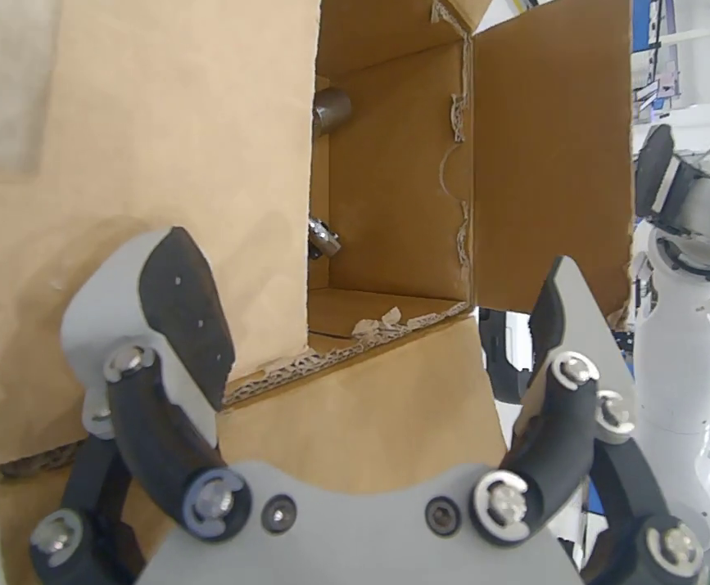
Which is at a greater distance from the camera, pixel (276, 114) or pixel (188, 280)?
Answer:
Pixel (276, 114)
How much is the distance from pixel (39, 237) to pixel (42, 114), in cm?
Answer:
2.9 centimetres
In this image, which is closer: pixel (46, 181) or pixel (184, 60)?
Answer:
Pixel (46, 181)
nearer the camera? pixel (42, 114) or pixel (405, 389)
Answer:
Pixel (42, 114)
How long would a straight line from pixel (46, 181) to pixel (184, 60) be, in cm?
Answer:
5.5 centimetres
